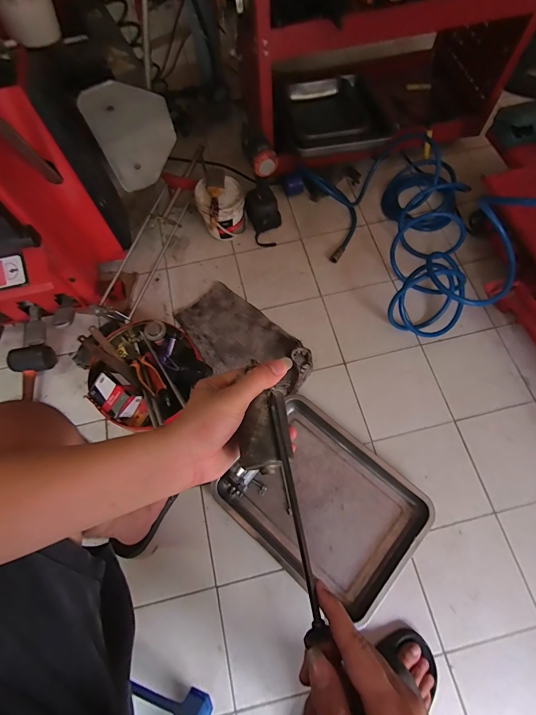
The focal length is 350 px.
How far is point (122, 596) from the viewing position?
0.464 meters

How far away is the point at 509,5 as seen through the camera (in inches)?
31.09

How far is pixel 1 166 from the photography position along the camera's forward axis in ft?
2.089

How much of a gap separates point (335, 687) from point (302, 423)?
59.1 cm

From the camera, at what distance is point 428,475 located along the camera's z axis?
0.769 meters

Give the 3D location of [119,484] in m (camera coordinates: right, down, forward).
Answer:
(-0.120, 0.103, 0.286)

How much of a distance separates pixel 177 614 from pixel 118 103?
1015mm

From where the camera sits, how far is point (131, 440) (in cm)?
30.0

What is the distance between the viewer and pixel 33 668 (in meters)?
0.322

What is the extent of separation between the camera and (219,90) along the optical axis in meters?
1.162

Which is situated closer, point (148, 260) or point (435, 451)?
point (435, 451)

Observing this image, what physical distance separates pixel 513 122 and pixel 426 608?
3.608 ft

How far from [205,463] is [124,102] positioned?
0.750m

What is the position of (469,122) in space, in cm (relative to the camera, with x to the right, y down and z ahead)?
(60.1, -70.2, 105.9)

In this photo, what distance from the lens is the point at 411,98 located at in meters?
1.125

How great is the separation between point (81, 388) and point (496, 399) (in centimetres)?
99.7

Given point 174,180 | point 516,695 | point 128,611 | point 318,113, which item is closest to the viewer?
point 128,611

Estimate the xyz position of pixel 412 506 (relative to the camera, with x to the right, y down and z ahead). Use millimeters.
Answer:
(300, 308, 735)

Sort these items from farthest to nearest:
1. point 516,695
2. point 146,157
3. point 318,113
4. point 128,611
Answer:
1. point 318,113
2. point 146,157
3. point 516,695
4. point 128,611

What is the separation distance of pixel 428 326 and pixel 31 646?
0.921 meters

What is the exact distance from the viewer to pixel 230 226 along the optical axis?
39.00 inches

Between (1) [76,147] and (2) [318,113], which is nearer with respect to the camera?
(1) [76,147]

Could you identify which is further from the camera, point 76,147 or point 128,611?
point 76,147
